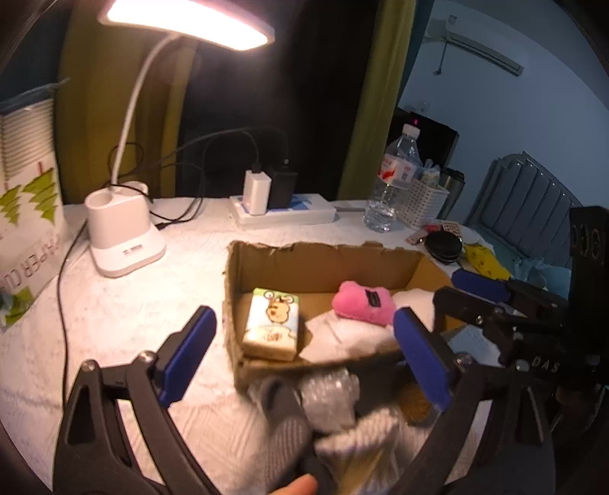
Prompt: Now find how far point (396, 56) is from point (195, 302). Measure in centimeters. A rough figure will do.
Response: It's about 116 cm.

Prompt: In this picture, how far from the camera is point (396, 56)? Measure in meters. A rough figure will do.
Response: It's 0.72 m away.

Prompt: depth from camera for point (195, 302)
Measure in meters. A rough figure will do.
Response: The camera is 0.22 m from point (195, 302).

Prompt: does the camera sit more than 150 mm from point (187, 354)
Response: No.

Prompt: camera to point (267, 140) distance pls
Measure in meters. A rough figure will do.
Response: I'd say 0.79 m.

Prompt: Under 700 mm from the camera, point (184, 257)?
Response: Yes.

